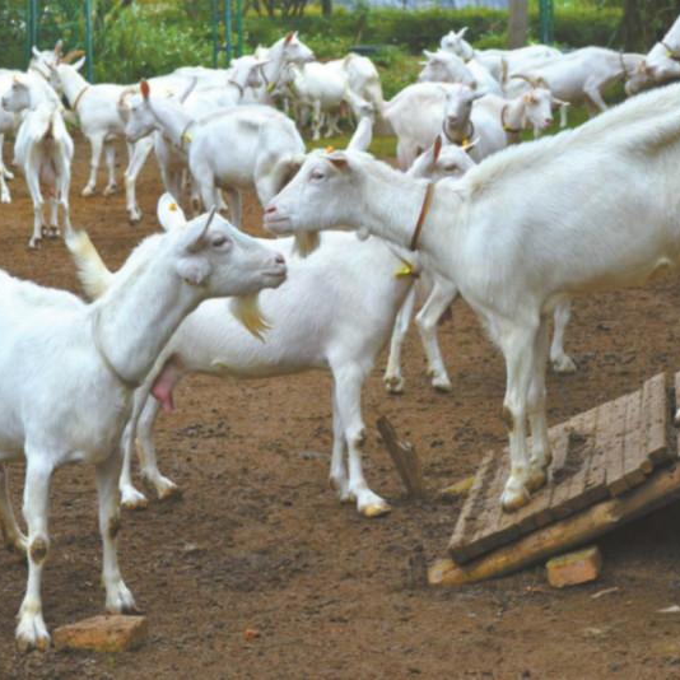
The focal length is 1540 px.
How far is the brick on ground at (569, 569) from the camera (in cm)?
629.3
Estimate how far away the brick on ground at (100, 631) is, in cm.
577.0
